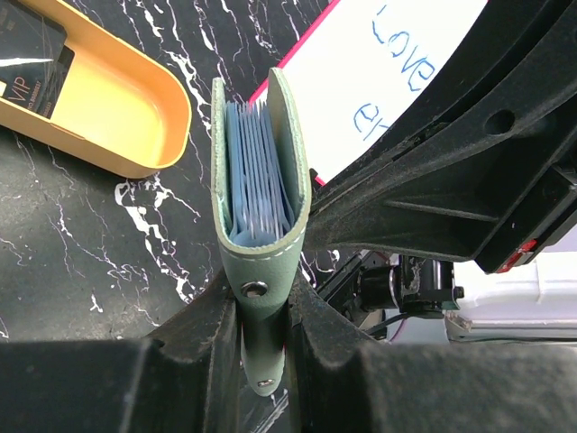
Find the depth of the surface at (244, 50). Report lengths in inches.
20.0 inches
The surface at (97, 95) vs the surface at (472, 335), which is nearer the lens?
the surface at (97, 95)
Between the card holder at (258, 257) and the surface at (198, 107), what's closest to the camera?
the card holder at (258, 257)
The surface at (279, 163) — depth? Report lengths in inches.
4.3 inches
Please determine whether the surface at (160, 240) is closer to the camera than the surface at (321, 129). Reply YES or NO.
YES
